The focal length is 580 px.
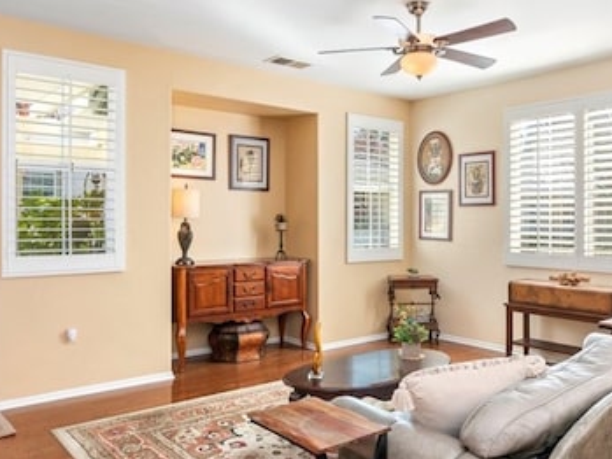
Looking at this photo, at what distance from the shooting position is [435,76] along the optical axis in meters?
5.45

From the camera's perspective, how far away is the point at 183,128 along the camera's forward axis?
576 centimetres

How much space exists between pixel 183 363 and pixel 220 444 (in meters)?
1.86

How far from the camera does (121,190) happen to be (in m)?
4.76

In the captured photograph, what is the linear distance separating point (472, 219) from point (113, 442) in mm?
4001

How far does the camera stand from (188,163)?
228 inches

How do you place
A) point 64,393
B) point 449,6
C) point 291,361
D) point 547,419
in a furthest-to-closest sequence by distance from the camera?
point 291,361, point 64,393, point 449,6, point 547,419

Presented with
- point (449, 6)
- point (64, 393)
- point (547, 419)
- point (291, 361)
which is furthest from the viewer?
point (291, 361)

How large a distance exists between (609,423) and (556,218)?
152 inches

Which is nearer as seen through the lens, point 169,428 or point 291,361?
point 169,428

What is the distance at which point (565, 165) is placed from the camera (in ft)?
16.6

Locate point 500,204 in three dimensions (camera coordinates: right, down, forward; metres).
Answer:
(1.99, -0.26, 5.68)

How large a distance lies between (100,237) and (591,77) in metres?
4.36

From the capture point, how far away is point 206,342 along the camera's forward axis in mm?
5841

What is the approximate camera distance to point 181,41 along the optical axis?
15.4 ft

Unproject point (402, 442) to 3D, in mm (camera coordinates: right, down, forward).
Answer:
(316, 689, 1852)

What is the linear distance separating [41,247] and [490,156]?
13.6ft

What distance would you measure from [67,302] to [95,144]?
122 cm

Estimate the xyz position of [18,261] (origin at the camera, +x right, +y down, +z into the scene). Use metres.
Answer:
(-2.02, 0.23, 4.34)

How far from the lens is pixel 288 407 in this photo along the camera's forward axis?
6.45ft

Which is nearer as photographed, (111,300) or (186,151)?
(111,300)

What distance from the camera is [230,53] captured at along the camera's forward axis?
16.2 feet

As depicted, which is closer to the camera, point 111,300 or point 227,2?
point 227,2
